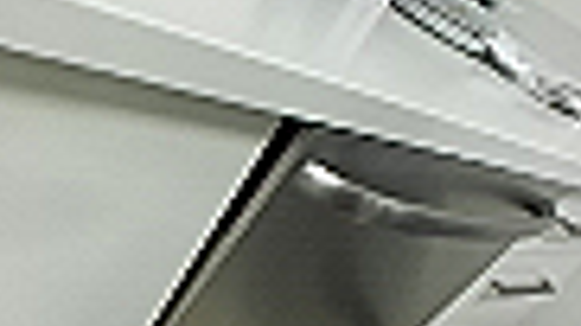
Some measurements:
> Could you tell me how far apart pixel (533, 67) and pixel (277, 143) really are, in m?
0.956 m
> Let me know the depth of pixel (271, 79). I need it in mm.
439 mm
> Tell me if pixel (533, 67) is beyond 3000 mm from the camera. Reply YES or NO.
NO
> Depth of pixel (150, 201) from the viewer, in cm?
49.7 cm
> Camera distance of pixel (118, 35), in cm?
34.6 cm
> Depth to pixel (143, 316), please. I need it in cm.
60.6 cm
